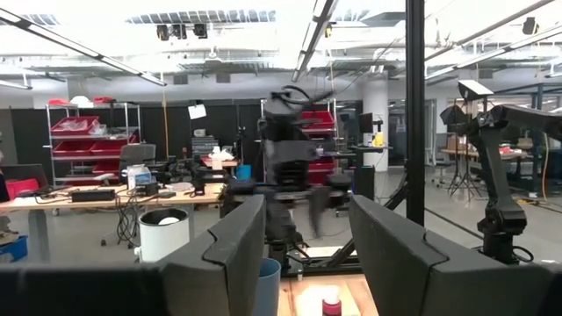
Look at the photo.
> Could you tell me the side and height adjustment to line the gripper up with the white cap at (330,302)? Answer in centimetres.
7.0 centimetres right, then 34.1 centimetres down
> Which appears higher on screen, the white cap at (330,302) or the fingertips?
the fingertips
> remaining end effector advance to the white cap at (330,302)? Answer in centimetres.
~27.8 centimetres
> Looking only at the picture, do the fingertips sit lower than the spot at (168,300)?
no
